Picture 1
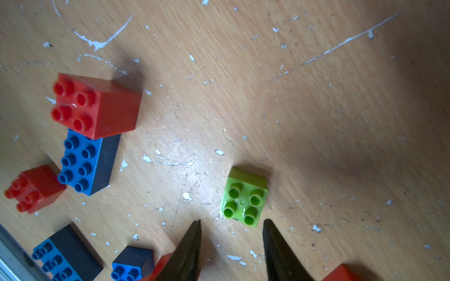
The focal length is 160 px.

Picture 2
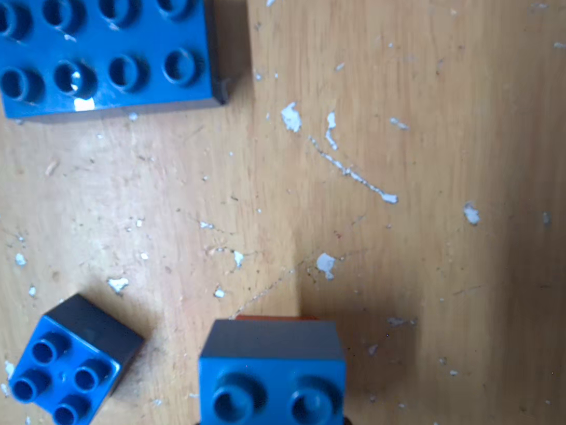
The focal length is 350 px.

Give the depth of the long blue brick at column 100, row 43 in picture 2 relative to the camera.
10 cm
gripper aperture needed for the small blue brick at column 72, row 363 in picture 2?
3 cm
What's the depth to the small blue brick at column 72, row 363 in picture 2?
12 cm
